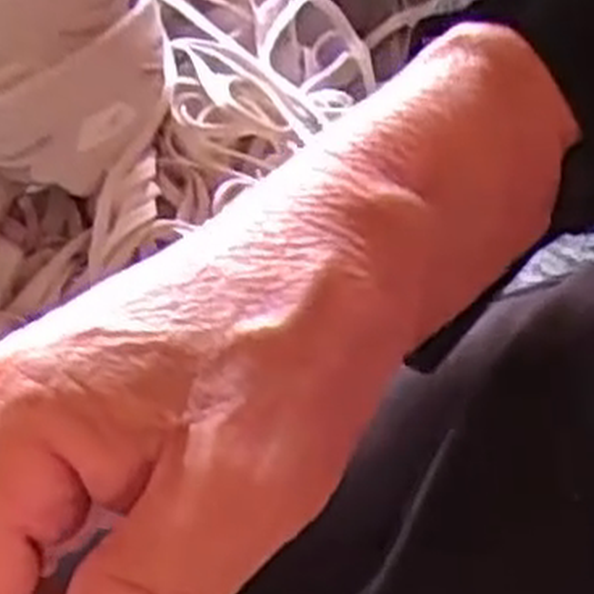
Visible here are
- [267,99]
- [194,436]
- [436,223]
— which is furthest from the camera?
[267,99]

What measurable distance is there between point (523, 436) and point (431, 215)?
3.96 inches

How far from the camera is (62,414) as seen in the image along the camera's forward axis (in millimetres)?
187

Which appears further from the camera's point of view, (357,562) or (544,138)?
(357,562)

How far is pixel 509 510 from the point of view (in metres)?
0.30

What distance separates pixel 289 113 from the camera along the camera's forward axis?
26.19 inches

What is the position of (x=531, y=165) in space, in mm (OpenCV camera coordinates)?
(45, -25, 229)

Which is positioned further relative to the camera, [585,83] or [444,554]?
[444,554]

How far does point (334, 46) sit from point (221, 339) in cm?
61.1

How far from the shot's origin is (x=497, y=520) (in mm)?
298

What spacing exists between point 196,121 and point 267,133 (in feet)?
0.14

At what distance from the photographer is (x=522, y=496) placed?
0.30 meters

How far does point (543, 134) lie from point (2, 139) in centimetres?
42.7

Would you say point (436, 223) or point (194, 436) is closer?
point (194, 436)

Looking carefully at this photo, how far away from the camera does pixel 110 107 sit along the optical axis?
1.979 ft

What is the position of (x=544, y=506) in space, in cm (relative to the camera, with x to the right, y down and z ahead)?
(6.3, 5.3, 29.6)

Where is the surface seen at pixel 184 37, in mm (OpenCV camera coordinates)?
(-65, -149, 672)

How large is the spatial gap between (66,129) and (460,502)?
1.224ft

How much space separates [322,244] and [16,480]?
0.219 ft

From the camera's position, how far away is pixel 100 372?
19.0 centimetres

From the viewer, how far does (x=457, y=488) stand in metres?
0.30

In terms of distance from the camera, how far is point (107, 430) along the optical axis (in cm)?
18.9

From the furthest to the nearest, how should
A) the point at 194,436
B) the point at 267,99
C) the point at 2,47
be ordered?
the point at 267,99, the point at 2,47, the point at 194,436
